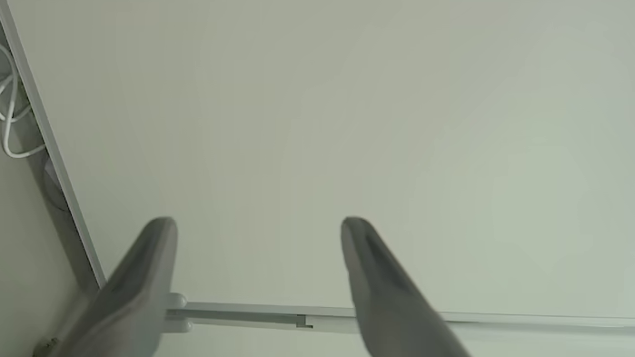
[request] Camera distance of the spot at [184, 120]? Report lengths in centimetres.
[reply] 67.7 cm
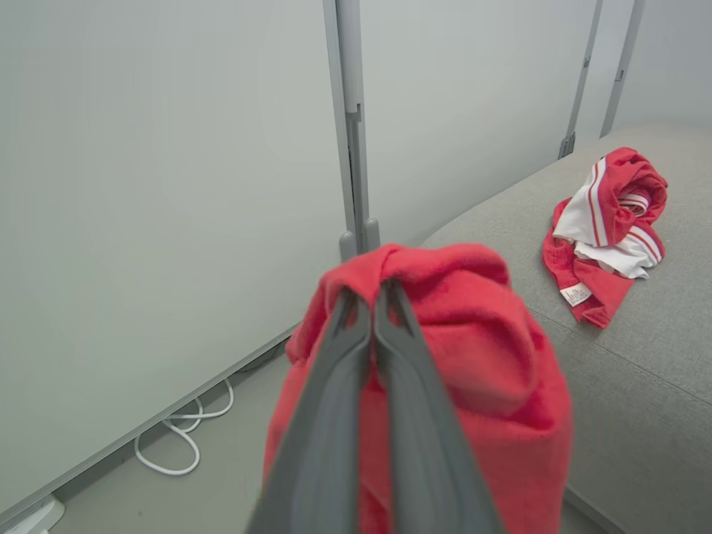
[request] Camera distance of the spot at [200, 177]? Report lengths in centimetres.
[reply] 55.7 cm
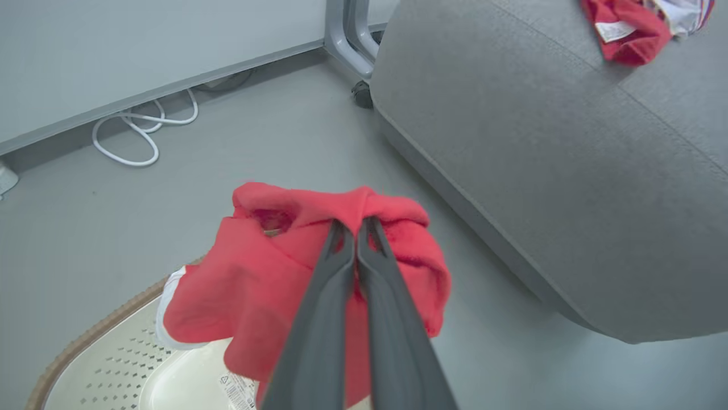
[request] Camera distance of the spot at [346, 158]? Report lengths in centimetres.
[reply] 58.5 cm
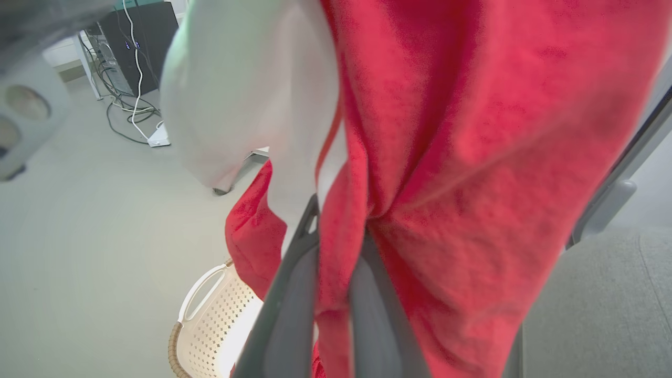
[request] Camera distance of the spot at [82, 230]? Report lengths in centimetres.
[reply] 76.6 cm
